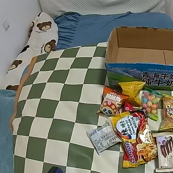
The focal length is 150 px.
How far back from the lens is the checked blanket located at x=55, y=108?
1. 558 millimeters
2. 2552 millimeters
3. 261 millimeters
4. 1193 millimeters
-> 1.
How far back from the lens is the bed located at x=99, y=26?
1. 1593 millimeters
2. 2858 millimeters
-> 1.
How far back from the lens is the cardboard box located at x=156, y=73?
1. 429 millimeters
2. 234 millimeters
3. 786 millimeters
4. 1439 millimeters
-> 1.
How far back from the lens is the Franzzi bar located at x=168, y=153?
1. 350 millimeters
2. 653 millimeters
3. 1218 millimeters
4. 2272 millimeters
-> 1.
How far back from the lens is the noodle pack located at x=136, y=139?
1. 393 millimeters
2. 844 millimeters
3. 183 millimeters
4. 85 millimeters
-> 1.
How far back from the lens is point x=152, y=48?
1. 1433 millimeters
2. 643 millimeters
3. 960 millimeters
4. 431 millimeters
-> 2.
